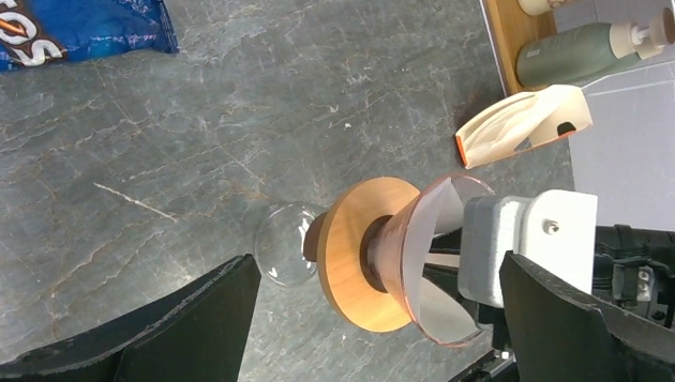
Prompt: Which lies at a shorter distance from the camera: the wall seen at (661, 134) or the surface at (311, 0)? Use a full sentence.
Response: Of the wall seen at (661, 134) and the surface at (311, 0), the shallower in depth is the surface at (311, 0).

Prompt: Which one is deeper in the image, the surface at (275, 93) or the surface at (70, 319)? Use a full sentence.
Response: Of the surface at (70, 319) and the surface at (275, 93), the more distant from the viewpoint is the surface at (275, 93).

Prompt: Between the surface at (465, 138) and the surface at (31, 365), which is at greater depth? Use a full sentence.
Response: Checking the surface at (465, 138) against the surface at (31, 365), the farther from the camera turns out to be the surface at (465, 138).

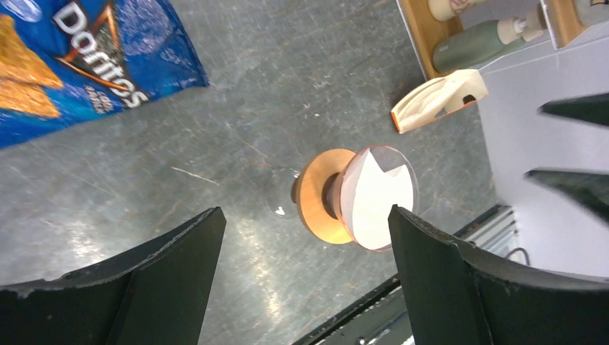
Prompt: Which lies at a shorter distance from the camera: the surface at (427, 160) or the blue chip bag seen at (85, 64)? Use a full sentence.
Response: Of the surface at (427, 160) and the blue chip bag seen at (85, 64), the shallower in depth is the blue chip bag seen at (85, 64).

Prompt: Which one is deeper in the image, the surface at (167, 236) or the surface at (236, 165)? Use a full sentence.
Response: Of the surface at (236, 165) and the surface at (167, 236), the more distant from the viewpoint is the surface at (236, 165).

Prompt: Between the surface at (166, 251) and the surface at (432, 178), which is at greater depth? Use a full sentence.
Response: Checking the surface at (166, 251) against the surface at (432, 178), the farther from the camera turns out to be the surface at (432, 178).

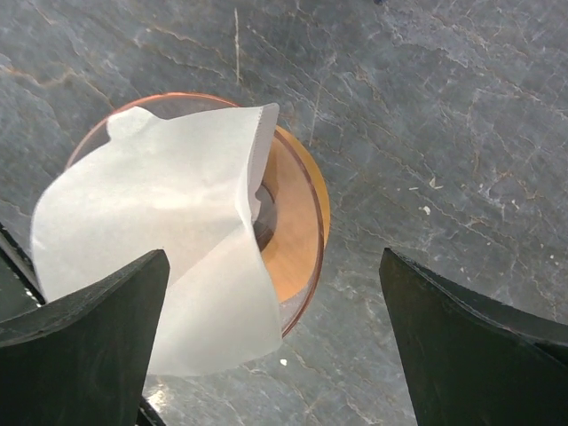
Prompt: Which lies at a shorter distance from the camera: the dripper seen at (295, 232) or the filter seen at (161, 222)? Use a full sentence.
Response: Of the dripper seen at (295, 232) and the filter seen at (161, 222), the shallower in depth is the filter.

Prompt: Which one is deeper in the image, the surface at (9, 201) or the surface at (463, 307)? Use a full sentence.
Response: Of the surface at (463, 307) and the surface at (9, 201), the more distant from the viewpoint is the surface at (9, 201).

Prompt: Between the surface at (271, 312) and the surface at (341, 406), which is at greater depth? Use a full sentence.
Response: Checking the surface at (271, 312) against the surface at (341, 406), the farther from the camera turns out to be the surface at (341, 406).

